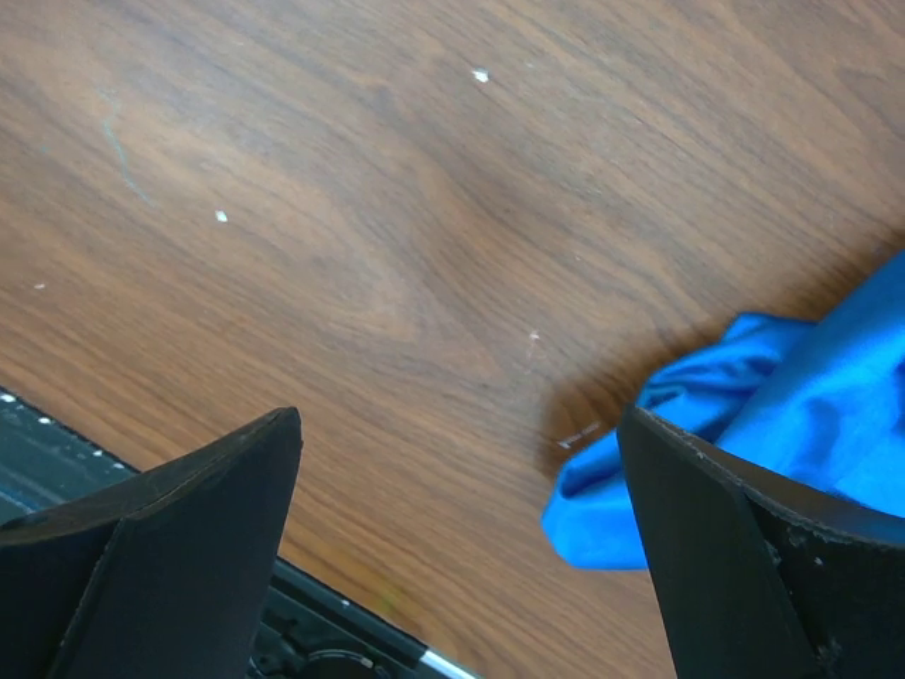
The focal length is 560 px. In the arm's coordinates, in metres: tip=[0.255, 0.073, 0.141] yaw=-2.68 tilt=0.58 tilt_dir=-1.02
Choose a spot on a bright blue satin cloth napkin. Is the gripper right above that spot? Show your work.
Bright blue satin cloth napkin: at (802, 399)
Going straight down, the gripper lands at: (477, 304)
Error right in the image ≈ 0.139 m
Error up in the image ≈ -0.028 m
Image right, in the arm's axes = (cos(yaw), sin(yaw)) = (cos(-2.68), sin(-2.68)) = (-0.895, -0.445)
Image up, in the arm's axes = (-sin(yaw), cos(yaw)) = (0.445, -0.895)
Move = error right × image right + error up × image up = 0.139 × (-0.895, -0.445) + (-0.028) × (0.445, -0.895) = (-0.137, -0.037) m
New position = tip + move = (0.255, 0.073) + (-0.137, -0.037) = (0.118, 0.036) m
Distance to move = √((-0.137)² + (-0.037)²) = 0.142 m
Lined up (within 0.02 m)? 0.142 ≥ 0.02, so no
